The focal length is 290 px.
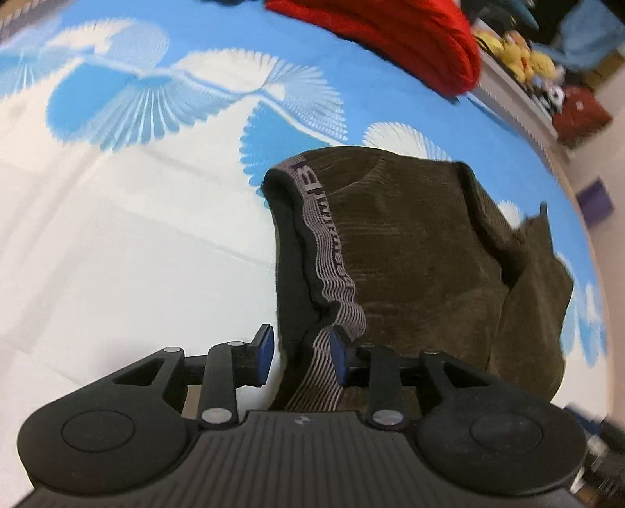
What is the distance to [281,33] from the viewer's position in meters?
0.430

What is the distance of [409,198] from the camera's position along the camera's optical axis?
0.332m

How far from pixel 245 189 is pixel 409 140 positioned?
0.306 meters

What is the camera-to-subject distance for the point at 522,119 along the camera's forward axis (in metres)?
0.943

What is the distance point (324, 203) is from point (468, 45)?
0.593 metres

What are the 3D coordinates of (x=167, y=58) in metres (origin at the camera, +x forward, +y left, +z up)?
(0.297, 0.191, 0.278)

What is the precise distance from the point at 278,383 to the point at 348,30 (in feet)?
2.280

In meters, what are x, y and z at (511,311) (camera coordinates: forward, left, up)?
(0.266, -0.237, -0.061)

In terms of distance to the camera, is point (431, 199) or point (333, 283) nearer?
point (333, 283)

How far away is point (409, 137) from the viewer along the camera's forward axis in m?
0.421

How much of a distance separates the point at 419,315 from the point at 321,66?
425 millimetres

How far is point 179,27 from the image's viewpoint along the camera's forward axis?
34.0 centimetres

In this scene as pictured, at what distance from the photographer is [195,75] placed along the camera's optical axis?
0.298 metres

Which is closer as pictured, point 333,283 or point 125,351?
point 125,351

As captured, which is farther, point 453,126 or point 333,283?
point 453,126

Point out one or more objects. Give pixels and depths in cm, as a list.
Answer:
- bed [117, 242]: 19.4 cm
- striped waistband [331, 250]: 24.4 cm

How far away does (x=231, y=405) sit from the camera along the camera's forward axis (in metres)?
0.063

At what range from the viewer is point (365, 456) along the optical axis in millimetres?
47
